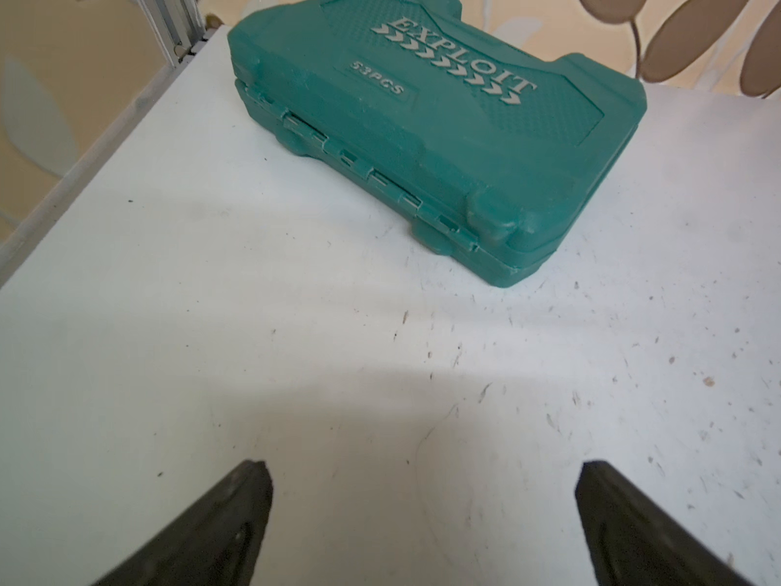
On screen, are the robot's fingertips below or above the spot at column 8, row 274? below
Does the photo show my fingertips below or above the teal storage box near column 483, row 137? below
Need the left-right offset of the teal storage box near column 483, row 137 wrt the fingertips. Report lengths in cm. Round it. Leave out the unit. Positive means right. 3
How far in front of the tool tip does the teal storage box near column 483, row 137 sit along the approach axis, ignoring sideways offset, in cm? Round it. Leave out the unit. 13
